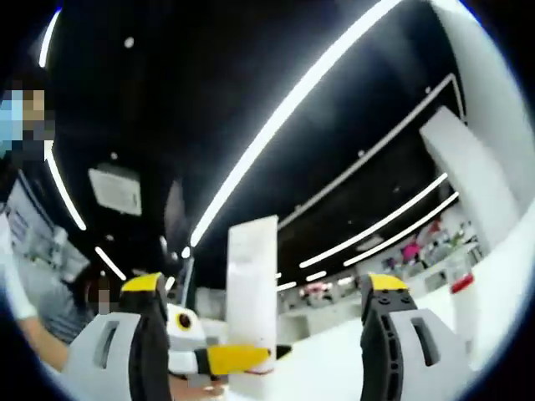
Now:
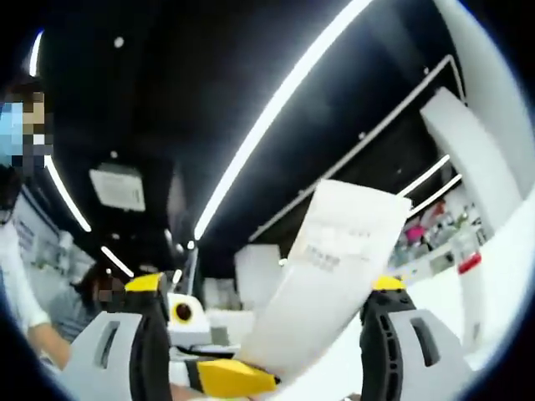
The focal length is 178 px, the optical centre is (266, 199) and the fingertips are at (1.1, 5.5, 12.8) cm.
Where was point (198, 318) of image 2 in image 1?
[196, 327]
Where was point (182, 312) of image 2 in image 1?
[184, 320]
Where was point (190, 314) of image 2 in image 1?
[189, 322]
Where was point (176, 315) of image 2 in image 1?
[179, 322]
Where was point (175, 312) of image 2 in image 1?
[178, 319]
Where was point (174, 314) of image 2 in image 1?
[176, 320]
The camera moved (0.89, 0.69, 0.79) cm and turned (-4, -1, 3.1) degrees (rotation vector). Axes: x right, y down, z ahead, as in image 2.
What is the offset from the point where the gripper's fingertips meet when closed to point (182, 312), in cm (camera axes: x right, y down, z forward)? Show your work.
Same point in image 1: (184, 320)
Lens distortion: large, but it has little effect on this depth
Without the rotation = (184, 320) rotated by (4, 1, -3.1) degrees = (197, 306)
Disparity in x = 197 - 182 = 15 px
Pixels from centre = 197 - 266 = -69 px
Depth = (focal length * move right - pixels from centre * move ahead) / disparity = (178 * 0.89 - (-69) * 0.79) / 15 = (158.42 - (-54.51)) / 15 = 212.93 / 15 = 14.2 cm
Right of the camera ~ -8.7 cm
Down from the camera ~ 11.7 cm
From the fingertips = (right, down, depth) - fingertips = (-8.7, 11.7, 14.2) - (1.1, 5.5, 12.8) = (-9.8, 6.2, 1.4) cm
Between the fingers? no
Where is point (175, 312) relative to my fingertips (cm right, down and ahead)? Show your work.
Same point in image 1: (178, 319)
Lens distortion: large, but it has little effect on this depth
Without the rotation = (178, 319) rotated by (4, 1, -3.1) degrees = (191, 305)
Disparity in x = 191 - 175 = 16 px
Pixels from centre = 191 - 266 = -75 px
Depth = (focal length * move right - pixels from centre * move ahead) / disparity = (178 * 0.89 - (-75) * 0.79) / 16 = (158.42 - (-59.25)) / 16 = 217.67 / 16 = 13.6 cm
Right of the camera ~ -9.1 cm
Down from the camera ~ 11.4 cm
From the fingertips = (right, down, depth) - fingertips = (-9.1, 11.4, 13.6) - (1.1, 5.5, 12.8) = (-10.2, 5.9, 0.8) cm
Between the fingers? no
